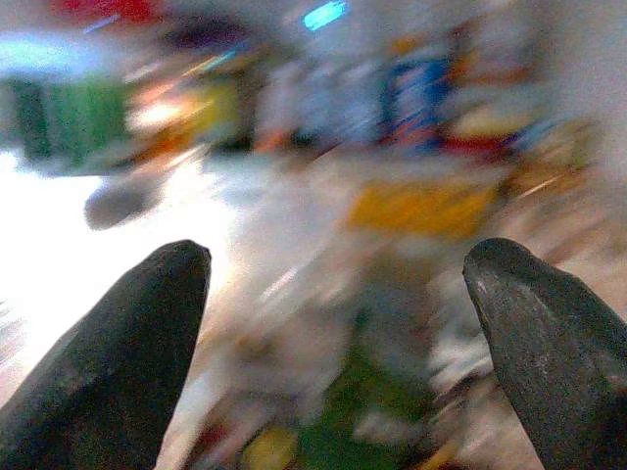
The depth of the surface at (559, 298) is 2.6in.
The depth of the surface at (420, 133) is 16.6in.
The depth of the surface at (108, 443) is 2.3in.
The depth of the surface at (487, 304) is 3.4in.
